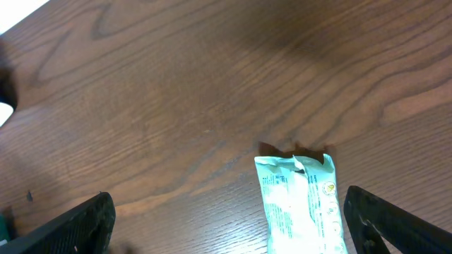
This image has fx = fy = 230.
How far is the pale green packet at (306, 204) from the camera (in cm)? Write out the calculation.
True size ≈ 6.8 cm
Endpoints: (264, 210), (336, 200)
Apparent size = sqrt((336 - 264)^2 + (210 - 200)^2) = 73 px
Distance = focal length * true size / apparent size = 230 * 6.8 / 73 = 21.4 cm
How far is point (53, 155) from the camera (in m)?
0.34
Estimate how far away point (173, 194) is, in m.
0.28
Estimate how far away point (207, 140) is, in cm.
27.2
